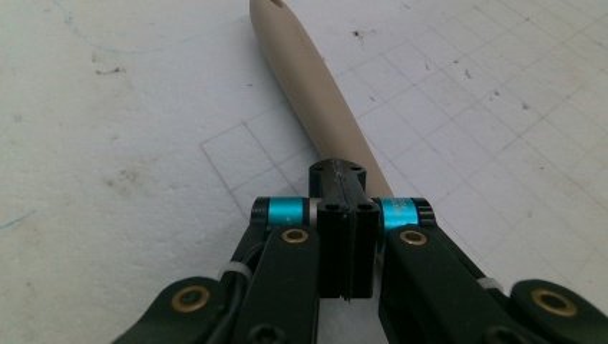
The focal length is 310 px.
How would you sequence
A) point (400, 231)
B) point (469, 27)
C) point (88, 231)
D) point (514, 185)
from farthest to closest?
point (469, 27), point (514, 185), point (88, 231), point (400, 231)

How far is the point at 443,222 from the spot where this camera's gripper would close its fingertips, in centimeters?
4.4

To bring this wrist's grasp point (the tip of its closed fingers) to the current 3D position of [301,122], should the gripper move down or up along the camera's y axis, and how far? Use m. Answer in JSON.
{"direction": "up", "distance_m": 0.028}

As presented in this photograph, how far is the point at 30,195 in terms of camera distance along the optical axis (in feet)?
0.35

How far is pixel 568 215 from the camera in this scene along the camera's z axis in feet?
0.40

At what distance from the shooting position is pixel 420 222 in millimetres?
76

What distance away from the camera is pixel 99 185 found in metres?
0.11

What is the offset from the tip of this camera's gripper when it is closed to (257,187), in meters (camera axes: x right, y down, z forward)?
(-0.027, -0.002, 0.002)

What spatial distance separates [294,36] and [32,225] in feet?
0.37

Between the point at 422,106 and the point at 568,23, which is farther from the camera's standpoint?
the point at 568,23

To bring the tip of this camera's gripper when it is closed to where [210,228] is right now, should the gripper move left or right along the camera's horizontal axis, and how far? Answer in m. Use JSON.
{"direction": "left", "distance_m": 0.042}

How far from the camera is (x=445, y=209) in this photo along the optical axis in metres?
0.12

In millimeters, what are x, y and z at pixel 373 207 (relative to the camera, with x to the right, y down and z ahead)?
(16, 8, 73)

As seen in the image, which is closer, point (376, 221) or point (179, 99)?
point (376, 221)

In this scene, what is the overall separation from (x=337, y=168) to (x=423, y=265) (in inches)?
1.47

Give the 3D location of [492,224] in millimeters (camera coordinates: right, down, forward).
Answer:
(71, 20, 116)

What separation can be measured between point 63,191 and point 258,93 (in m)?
0.08

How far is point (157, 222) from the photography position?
4.16 inches

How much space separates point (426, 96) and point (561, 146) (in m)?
0.06

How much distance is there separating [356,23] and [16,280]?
0.18 metres

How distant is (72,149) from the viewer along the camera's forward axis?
0.380 ft

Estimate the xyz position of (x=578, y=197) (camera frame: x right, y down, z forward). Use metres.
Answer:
(0.112, 0.010, 0.126)

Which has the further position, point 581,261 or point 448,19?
point 448,19

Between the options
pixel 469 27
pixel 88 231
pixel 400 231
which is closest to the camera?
pixel 400 231

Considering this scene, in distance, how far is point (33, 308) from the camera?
90 mm

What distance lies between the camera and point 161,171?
11.5 centimetres

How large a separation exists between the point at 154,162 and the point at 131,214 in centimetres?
2.1
